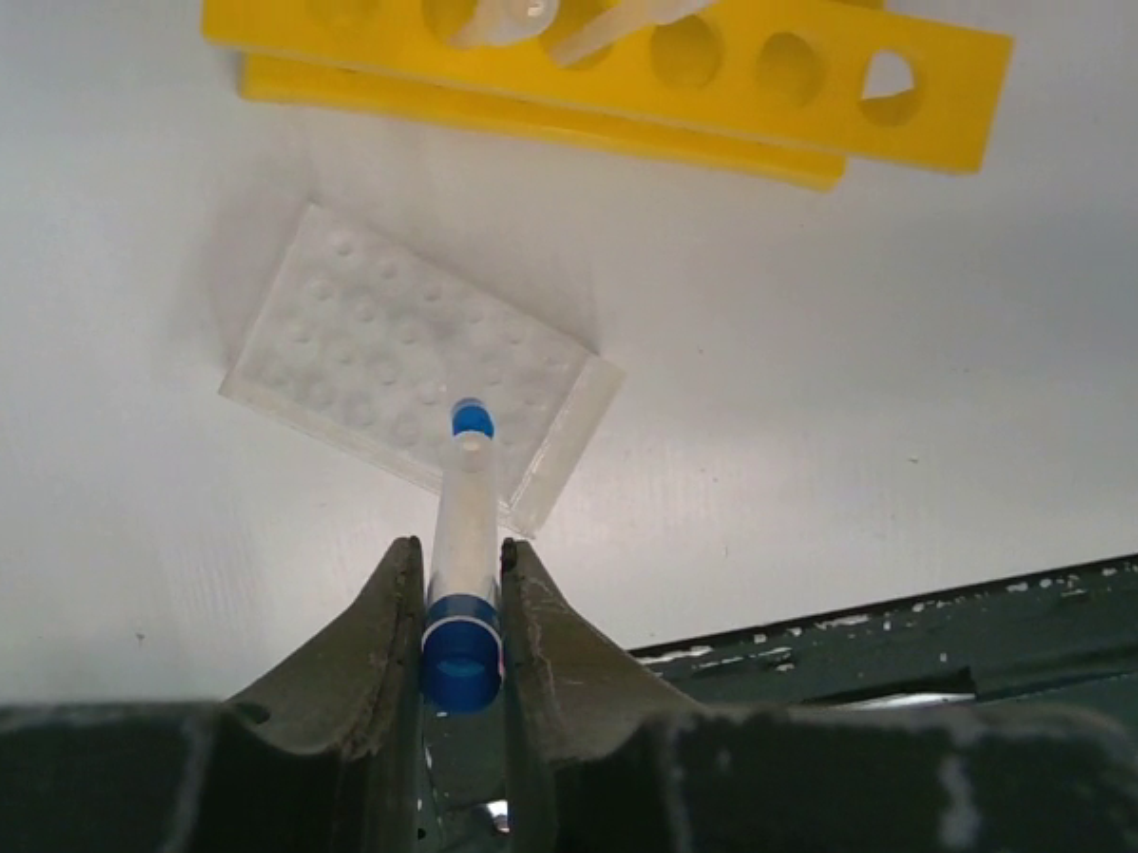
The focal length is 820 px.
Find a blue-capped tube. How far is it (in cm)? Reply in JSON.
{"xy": [460, 669], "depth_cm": 11.7}
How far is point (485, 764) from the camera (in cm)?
38.6
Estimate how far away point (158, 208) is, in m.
0.304
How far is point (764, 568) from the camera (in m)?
0.378
